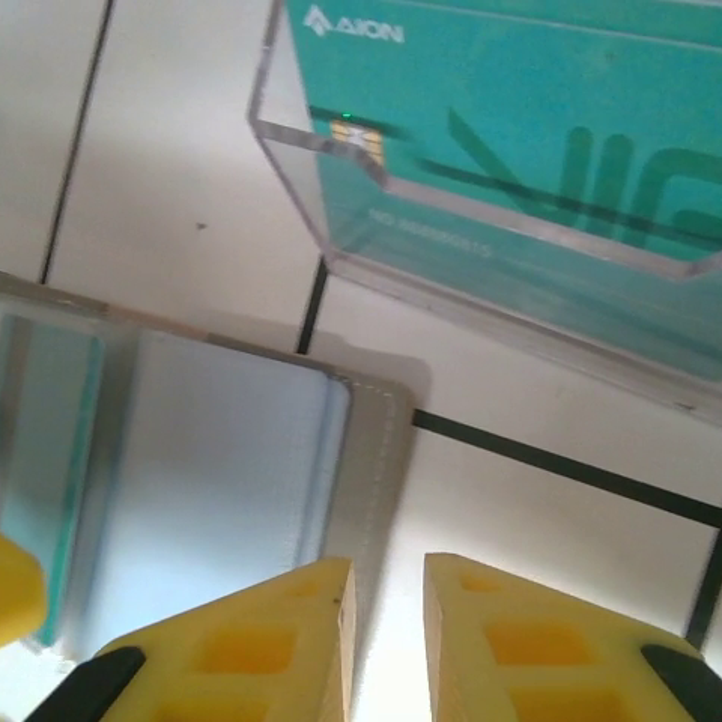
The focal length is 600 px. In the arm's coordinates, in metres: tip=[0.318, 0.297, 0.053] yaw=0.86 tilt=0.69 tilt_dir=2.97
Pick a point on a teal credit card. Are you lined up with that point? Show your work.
Teal credit card: pixel (683, 131)
Where the gripper would land, going straight down: (462, 541)
Error right in the image ~ 0.045 m
Error up in the image ~ 0.060 m
Image right, in the arm's axes = (cos(yaw), sin(yaw)) = (cos(0.86), sin(0.86)) = (0.652, 0.758)
Image up, in the arm's axes = (-sin(yaw), cos(yaw)) = (-0.758, 0.652)
Move = error right * image right + error up * image up = 0.045 * (0.652, 0.758) + 0.060 * (-0.758, 0.652) = (-0.016, 0.073) m
Goal = tip + move = (0.318, 0.297) + (-0.016, 0.073) = (0.302, 0.370) m
Length of the move = sqrt((-0.016)**2 + 0.073**2) = 0.075 m
Lined up (within 0.02 m)? 0.075 >= 0.02, so no
